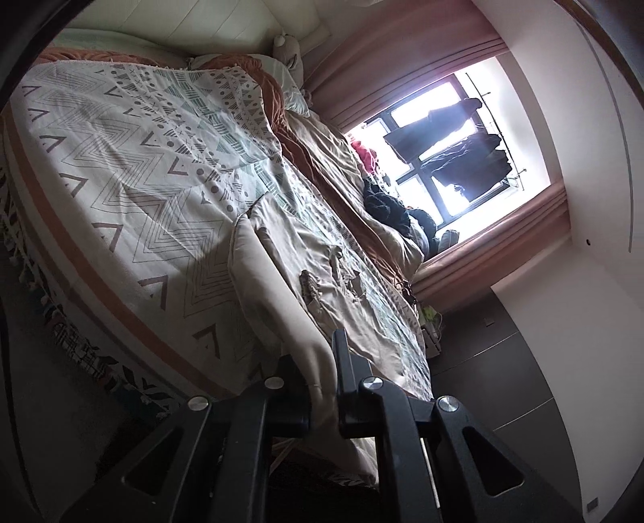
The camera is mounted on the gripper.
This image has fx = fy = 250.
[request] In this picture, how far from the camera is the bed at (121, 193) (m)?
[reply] 0.22 m
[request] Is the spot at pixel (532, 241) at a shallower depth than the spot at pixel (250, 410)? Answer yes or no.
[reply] no
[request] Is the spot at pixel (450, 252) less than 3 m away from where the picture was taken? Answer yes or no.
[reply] yes
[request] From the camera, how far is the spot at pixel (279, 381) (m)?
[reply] 0.08 m
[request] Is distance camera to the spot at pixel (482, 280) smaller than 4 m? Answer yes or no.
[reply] yes
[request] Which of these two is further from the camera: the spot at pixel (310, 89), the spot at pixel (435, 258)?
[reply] the spot at pixel (435, 258)
